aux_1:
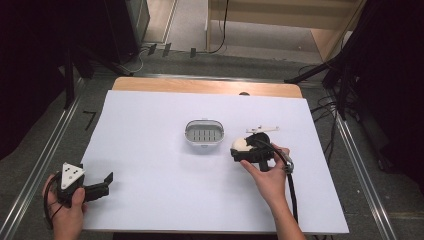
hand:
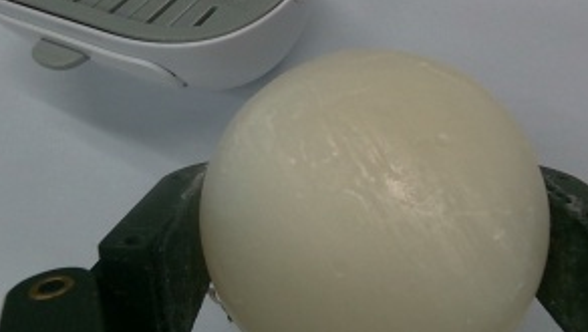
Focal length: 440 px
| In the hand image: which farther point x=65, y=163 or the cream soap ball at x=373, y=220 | point x=65, y=163 |
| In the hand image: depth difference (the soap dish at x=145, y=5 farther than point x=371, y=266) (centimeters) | 10 |
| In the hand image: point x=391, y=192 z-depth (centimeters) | 6 |
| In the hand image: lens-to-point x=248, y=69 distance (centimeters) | 16 |
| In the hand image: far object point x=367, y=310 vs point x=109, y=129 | point x=109, y=129 |
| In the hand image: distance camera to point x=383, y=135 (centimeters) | 6 |
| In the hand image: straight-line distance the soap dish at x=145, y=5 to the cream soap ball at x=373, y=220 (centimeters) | 13 |
